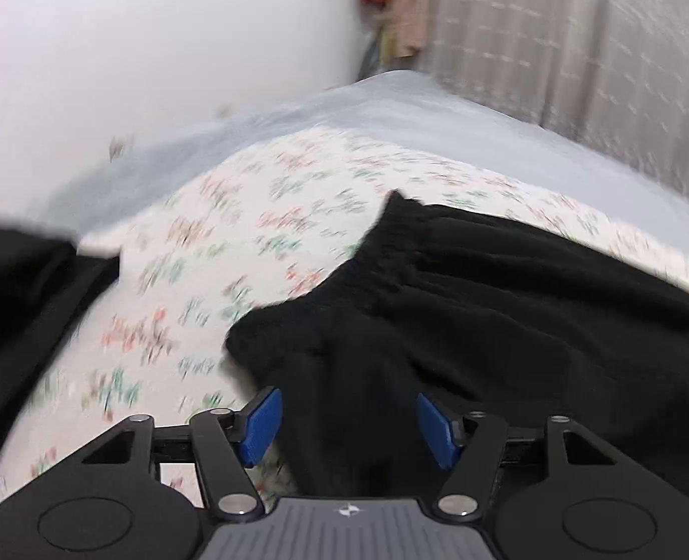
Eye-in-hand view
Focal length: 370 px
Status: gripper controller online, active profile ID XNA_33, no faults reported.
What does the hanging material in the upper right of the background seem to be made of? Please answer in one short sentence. It seems to be made of woven fabric.
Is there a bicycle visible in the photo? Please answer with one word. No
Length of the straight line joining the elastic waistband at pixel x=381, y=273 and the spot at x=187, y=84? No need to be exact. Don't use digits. One thousand two hundred sixty-four millimetres.
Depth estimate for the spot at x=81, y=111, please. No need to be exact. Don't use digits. Eight hundred twenty-eight millimetres.
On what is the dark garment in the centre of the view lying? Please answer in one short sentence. The dark garment is lying on a white fabric with a floral pattern.
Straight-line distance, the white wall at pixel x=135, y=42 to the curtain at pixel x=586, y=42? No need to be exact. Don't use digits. Two thousand eighty-two millimetres.
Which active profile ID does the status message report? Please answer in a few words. XNA_33
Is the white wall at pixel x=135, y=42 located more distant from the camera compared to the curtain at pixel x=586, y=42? Nope.
